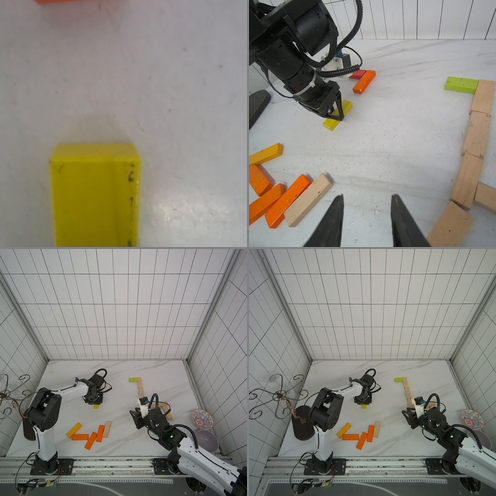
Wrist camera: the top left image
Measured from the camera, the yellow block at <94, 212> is 7.2 cm away.
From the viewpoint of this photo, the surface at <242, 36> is 7.8 cm away.
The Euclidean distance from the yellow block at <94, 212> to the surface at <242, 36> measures 6.9 cm.
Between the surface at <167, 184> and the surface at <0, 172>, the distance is 6.2 cm.
